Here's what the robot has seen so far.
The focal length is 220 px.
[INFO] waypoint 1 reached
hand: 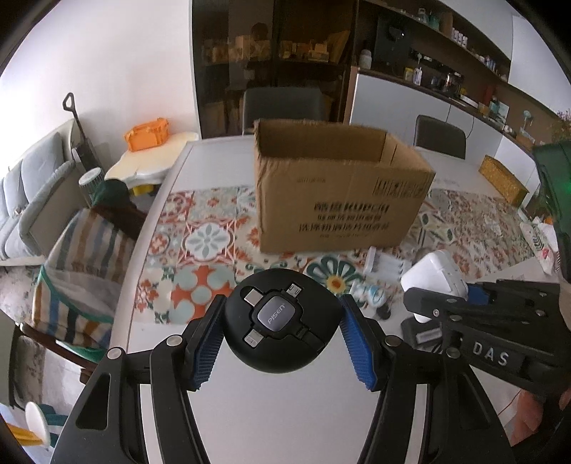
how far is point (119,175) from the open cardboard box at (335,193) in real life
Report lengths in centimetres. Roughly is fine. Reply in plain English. Somewhere around 128 centimetres.
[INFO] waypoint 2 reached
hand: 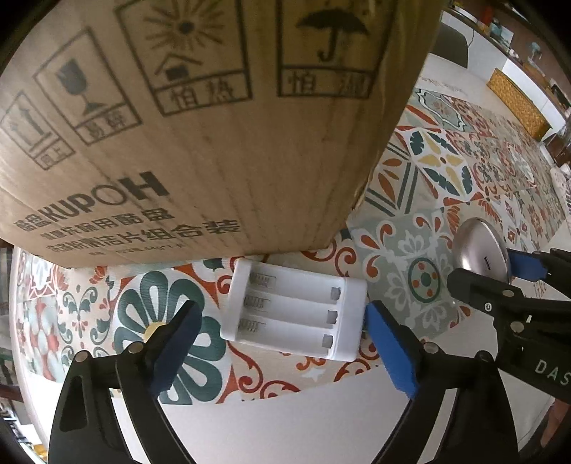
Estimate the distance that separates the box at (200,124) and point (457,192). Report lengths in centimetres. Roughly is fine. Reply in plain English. Just about 22 centimetres.
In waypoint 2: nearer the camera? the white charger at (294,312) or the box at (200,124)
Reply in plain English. The box is nearer the lens.
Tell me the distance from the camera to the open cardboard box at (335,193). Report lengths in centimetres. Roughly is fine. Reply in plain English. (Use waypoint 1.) I'd estimate 24 centimetres.
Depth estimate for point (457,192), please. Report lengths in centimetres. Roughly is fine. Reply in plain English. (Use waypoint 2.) Close to 16 centimetres.
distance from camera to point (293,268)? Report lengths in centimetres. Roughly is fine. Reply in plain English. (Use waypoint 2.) Roughly 12 centimetres.
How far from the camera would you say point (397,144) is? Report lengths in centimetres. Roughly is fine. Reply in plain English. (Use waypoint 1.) About 30 centimetres from the camera.
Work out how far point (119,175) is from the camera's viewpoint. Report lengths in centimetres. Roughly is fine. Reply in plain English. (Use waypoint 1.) The camera is 96 centimetres from point (119,175).
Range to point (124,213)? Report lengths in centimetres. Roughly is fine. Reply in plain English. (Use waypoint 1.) 37 centimetres from the camera.
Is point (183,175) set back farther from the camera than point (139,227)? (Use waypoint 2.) no
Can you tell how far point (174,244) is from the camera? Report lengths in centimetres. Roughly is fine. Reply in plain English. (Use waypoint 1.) 33 centimetres from the camera.
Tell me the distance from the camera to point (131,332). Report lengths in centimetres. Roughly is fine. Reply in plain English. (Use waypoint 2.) That's 12 centimetres.
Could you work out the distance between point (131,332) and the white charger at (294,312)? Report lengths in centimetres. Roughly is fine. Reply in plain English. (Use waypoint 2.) I'd say 11 centimetres.
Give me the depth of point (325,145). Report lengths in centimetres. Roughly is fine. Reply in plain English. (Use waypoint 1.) It's about 33 centimetres away.
